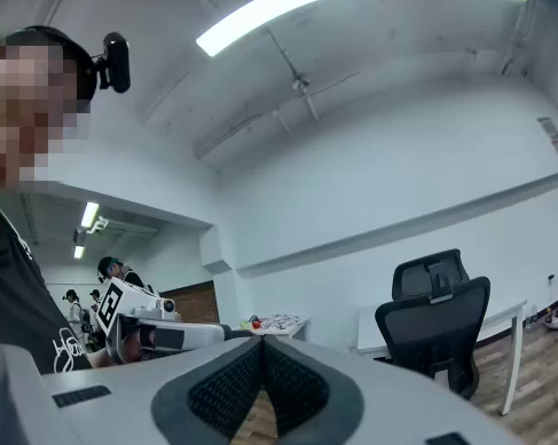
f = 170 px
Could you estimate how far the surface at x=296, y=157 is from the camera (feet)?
6.8 feet

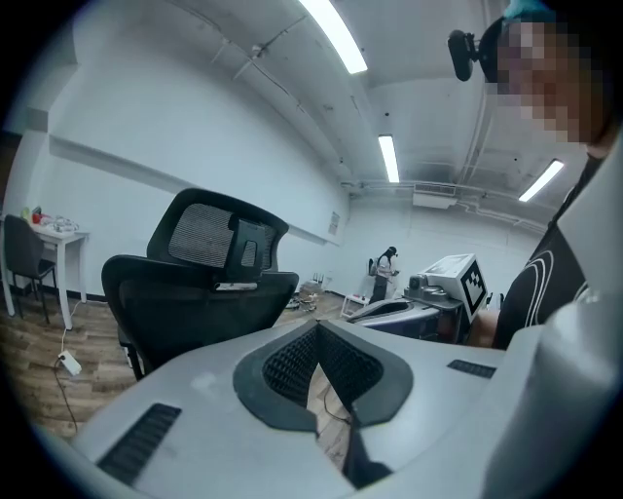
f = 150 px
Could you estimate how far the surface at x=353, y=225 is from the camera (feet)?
13.2 feet

